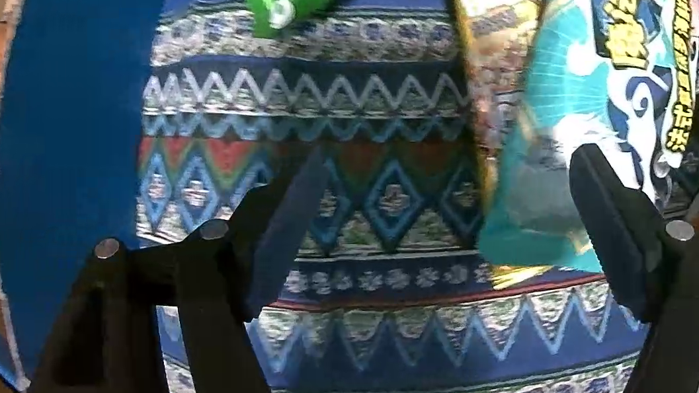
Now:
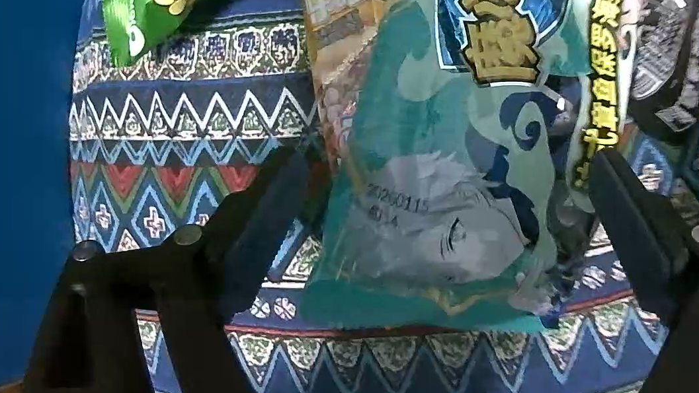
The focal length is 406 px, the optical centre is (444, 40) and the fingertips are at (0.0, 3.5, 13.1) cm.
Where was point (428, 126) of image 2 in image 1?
[586, 94]
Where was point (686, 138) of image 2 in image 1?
out of view
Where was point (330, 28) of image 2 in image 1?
[487, 21]
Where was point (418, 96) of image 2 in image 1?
[581, 73]
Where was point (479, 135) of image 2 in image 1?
[613, 104]
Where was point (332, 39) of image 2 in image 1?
[489, 30]
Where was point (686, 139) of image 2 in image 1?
out of view
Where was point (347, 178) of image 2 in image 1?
[520, 137]
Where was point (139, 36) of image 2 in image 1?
[289, 10]
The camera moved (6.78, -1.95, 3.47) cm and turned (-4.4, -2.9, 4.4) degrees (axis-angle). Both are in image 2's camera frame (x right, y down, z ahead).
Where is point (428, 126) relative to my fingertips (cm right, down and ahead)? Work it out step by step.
Same point in image 1: (586, 94)
Lens distortion: small
Corrected for the turn = (586, 94) rotated by (4.4, 2.9, -4.4) degrees = (611, 51)
Disparity in x = 611 - 428 = 183 px
Pixels from centre = 611 - 444 = 167 px
Depth = (focal length * move right - pixels from centre * move ahead) / disparity = (406 * 6.78 - 167 * 3.47) / 183 = (2752.68 - 579.49) / 183 = 2173.19 / 183 = 11.9 cm
Right of the camera = (x - centre x) * depth / focal length = (428 - 444) * 11.9 / 406 = -0.5 cm
Down from the camera = (y - centre y) * depth / focal length = (126 - 40) * 11.9 / 406 = 2.5 cm
Offset = (right, down, depth) - fingertips = (-0.5, 2.5, 11.9) - (0.0, 3.5, 13.1) = (-0.5, -1.0, -1.2) cm
Between the fingers? maybe
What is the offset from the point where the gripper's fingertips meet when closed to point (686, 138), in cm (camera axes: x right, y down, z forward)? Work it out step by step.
Same point in image 1: out of view, so can't triangulate
Depth ≈ 17.5 cm
Right of the camera ≈ 12.2 cm
Down from the camera ≈ 5.0 cm
Offset = (right, down, depth) - fingertips = (12.2, 5.0, 17.5) - (0.0, 3.5, 13.1) = (12.2, 1.5, 4.4) cm
Between the fingers? no
